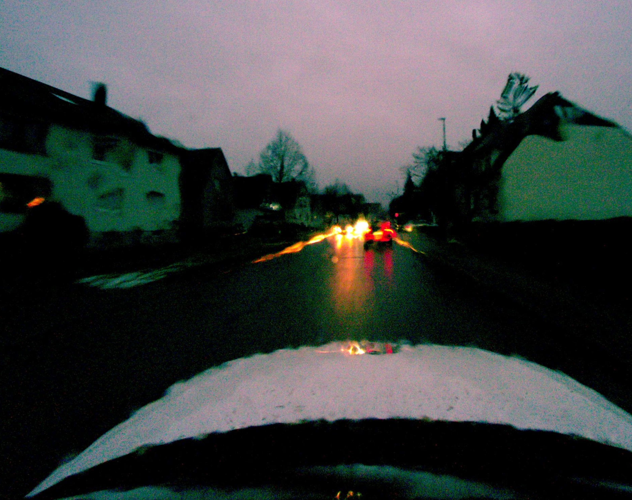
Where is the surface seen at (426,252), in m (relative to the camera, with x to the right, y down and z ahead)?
(5.05, 0.15, 14.29)

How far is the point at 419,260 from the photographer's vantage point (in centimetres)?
1224

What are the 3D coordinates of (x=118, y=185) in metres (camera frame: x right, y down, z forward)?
(-11.76, -4.00, 22.08)

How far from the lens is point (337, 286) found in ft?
26.0

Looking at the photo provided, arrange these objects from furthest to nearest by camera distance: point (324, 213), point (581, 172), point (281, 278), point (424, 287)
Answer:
point (324, 213) → point (581, 172) → point (281, 278) → point (424, 287)

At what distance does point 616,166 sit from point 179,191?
101ft

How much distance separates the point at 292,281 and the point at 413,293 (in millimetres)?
3568

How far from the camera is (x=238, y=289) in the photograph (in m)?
8.48

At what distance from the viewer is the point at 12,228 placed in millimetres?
17217

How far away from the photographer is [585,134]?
1806 cm

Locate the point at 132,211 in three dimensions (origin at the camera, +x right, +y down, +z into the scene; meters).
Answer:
(-11.37, -2.48, 22.96)

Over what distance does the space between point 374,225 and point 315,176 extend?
13.9 metres

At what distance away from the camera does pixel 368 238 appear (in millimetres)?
19897

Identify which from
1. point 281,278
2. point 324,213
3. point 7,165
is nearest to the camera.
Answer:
point 281,278

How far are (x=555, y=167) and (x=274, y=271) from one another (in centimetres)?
1943

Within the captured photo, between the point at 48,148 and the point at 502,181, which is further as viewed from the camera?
the point at 502,181

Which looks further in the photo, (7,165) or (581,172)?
(581,172)

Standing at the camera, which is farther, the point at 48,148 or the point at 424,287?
the point at 48,148

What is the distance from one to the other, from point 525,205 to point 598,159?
536 cm

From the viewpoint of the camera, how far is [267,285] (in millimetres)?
8413

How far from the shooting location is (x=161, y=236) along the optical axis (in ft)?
83.0

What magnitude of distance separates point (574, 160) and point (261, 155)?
25881mm

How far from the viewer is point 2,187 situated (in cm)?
1684
